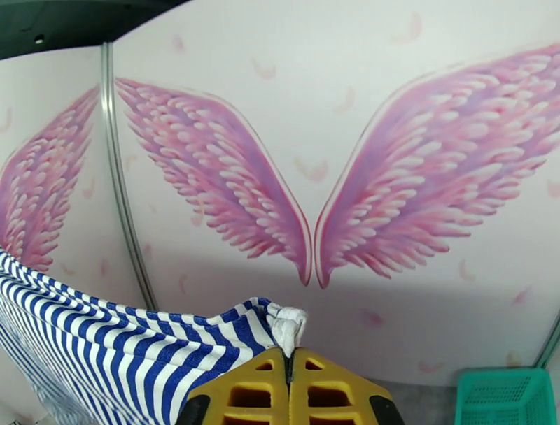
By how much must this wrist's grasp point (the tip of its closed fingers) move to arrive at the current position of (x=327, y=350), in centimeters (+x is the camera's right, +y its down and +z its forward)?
(9.6, 28.8, 58.0)

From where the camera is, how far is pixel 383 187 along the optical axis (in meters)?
0.497

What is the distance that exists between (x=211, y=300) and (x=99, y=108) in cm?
66.6

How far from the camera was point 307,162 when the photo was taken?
21.31 inches

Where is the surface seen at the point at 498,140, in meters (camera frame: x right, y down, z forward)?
(0.346, -0.121, 0.377)

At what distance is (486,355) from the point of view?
1.614 feet

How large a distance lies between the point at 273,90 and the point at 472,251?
1.562 ft

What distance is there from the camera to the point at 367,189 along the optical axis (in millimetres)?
511

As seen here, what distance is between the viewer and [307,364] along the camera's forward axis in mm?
77

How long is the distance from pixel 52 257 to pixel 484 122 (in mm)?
1042

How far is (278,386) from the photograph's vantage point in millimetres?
66

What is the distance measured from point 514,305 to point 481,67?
1.502 feet

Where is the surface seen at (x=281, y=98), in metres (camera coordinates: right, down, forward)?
(-0.012, -0.213, 0.519)

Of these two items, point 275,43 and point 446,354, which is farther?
point 446,354

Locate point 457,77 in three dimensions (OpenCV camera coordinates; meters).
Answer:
(0.274, -0.221, 0.376)

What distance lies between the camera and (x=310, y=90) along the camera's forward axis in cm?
49.2

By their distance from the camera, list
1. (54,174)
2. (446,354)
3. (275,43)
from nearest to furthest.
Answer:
(275,43)
(446,354)
(54,174)

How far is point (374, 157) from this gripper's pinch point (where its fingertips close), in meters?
0.447

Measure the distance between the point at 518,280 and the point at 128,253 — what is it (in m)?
1.061

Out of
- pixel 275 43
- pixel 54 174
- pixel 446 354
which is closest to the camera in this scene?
pixel 275 43

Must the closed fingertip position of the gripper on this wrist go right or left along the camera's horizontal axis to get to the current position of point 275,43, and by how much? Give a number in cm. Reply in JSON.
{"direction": "left", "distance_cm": 2.6}

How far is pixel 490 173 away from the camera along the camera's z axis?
1.318ft

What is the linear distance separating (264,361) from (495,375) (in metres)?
0.671

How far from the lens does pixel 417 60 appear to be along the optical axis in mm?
396

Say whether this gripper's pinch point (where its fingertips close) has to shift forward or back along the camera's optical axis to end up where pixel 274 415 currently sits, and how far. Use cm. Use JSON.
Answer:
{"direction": "back", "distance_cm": 3.6}

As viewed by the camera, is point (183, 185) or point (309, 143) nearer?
point (309, 143)

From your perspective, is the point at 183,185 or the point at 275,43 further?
the point at 183,185
